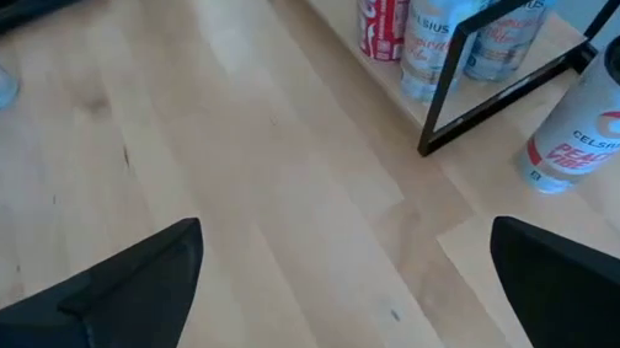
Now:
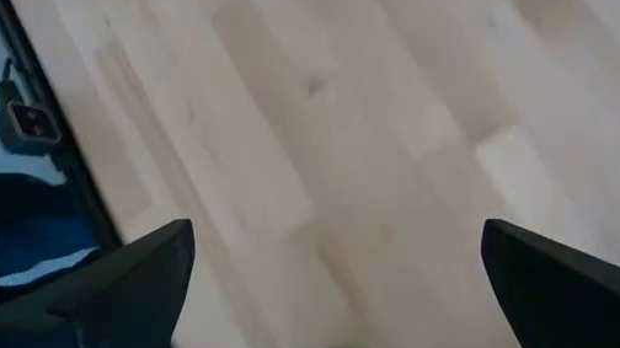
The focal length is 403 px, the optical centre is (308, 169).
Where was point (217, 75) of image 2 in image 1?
hidden
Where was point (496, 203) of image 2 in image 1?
out of view
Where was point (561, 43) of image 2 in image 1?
[444, 333]
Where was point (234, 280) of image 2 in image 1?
out of view
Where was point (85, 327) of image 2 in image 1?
on the gripper
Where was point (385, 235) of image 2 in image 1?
out of view
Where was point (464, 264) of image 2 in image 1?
out of view
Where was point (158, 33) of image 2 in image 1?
[47, 278]
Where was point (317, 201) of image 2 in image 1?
out of view
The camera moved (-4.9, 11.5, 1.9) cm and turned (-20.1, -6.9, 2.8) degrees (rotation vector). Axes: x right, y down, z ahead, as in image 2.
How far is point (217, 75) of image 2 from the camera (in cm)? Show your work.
Match in image 1: hidden, so can't triangulate
Depth: about 40.2 cm
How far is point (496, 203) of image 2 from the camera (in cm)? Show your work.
Match in image 1: out of view, so can't triangulate
Depth: about 33.3 cm
